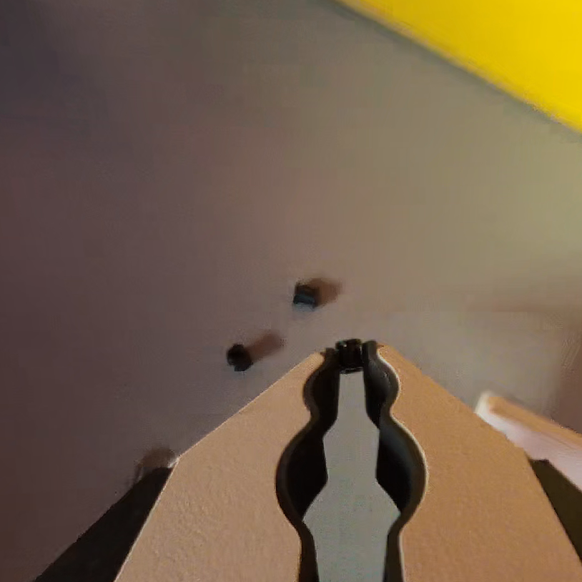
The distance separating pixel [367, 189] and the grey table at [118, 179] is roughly 3.3 inches.
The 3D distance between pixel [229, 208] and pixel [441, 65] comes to 3.9 inches.
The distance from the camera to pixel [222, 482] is 3.5 inches.
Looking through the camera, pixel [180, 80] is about 8.9 inches away.
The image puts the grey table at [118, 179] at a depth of 8.3 inches.
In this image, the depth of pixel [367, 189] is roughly 8.4 inches.
